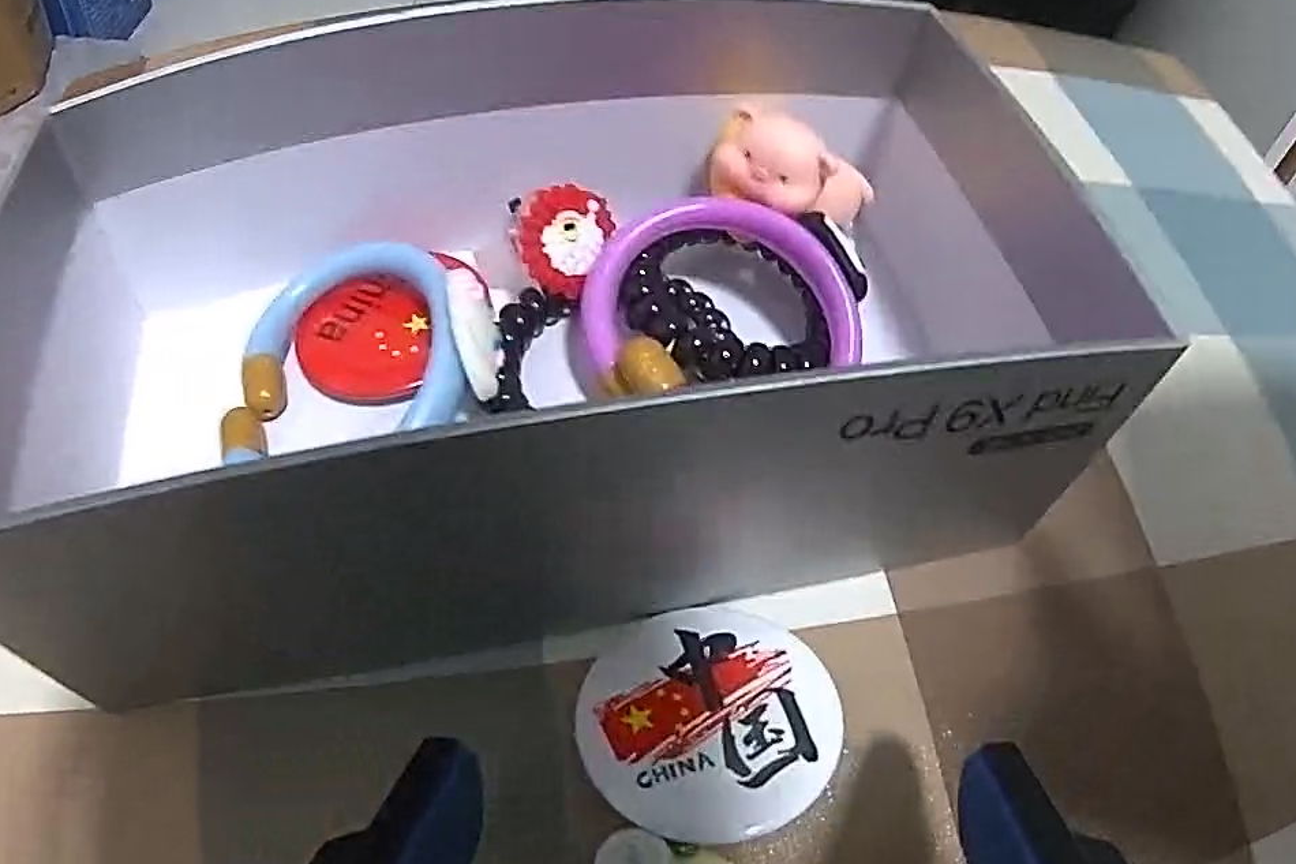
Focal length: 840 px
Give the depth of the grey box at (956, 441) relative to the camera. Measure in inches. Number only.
4.5
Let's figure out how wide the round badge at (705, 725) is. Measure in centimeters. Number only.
4.2
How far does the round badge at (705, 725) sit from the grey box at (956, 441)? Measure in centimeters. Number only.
5.7
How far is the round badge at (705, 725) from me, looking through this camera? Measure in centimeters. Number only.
12.8
